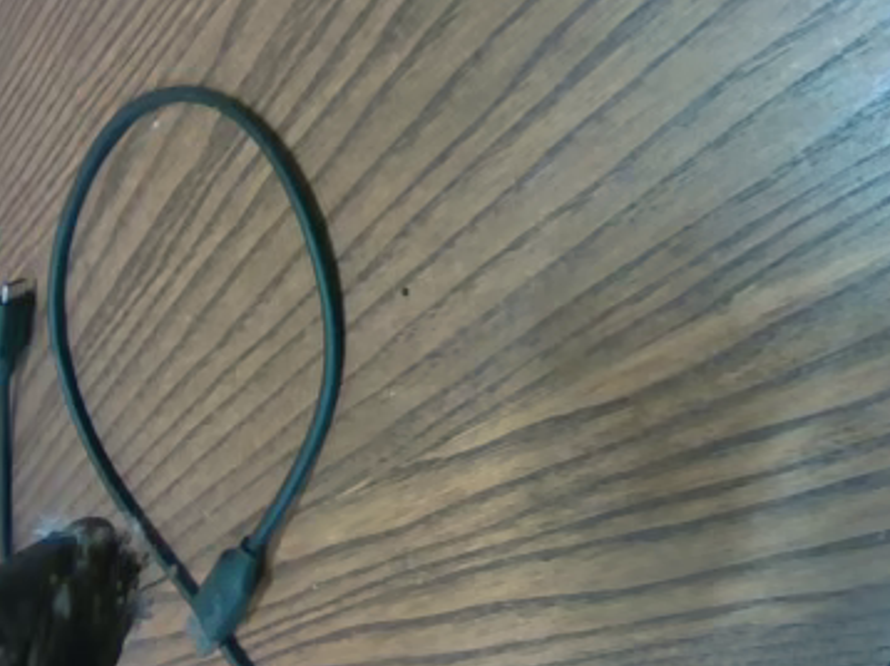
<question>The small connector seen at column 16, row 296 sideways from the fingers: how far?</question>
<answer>Best guess: 18.7 centimeters left.</answer>
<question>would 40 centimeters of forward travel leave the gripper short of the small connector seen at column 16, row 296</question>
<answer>No.</answer>
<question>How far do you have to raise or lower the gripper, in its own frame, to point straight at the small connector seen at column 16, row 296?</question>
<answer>The gripper should go 5.3 centimeters down.</answer>
